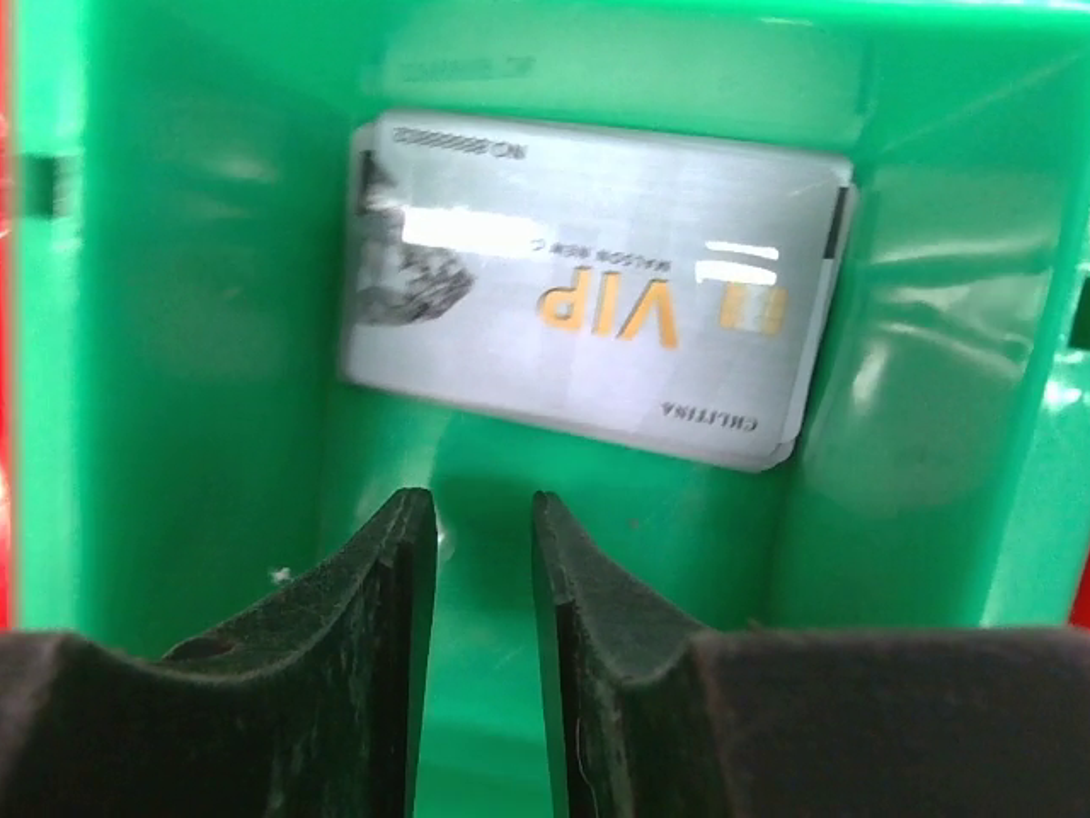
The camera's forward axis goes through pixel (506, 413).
[request] in camera coordinates (x right, y up, z backward), what is the position of the silver VIP card? use centimeters.
[reply] (1.5, 2.2, -13.5)
